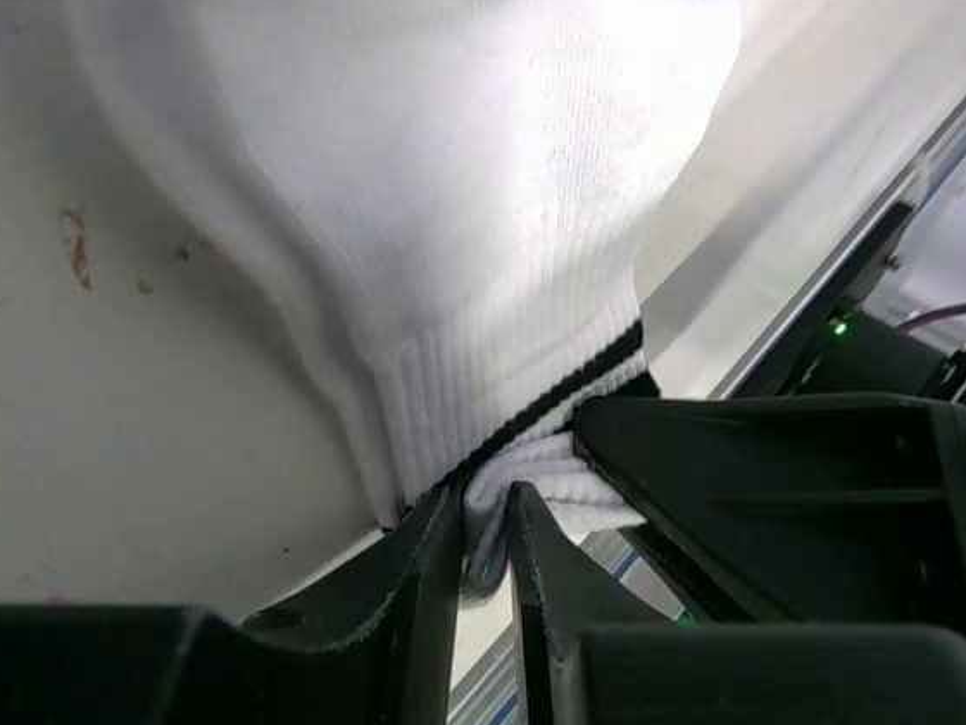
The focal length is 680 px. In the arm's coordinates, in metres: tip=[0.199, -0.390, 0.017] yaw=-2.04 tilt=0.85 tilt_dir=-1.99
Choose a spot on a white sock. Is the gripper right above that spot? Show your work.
White sock: pixel (437, 173)
Going straight down, the gripper lands at: (483, 491)
Gap right in the image ≈ 0.001 m
Gap up in the image ≈ 0.073 m
Image right, in the arm's axes = (cos(yaw), sin(yaw)) = (cos(-2.04), sin(-2.04)) = (-0.452, -0.892)
Image up, in the arm's axes = (-sin(yaw), cos(yaw)) = (0.892, -0.452)
Move = gap right × image right + gap up × image up = 0.001 × (-0.452, -0.892) + 0.073 × (0.892, -0.452) = (0.065, -0.034) m
Target = tip + move = (0.199, -0.390) + (0.065, -0.034) = (0.264, -0.424) m
Length of the move = √(0.065² + (-0.034)²) = 0.073 m
Lined up (within 0.02 m)? 0.073 ≥ 0.02, so no
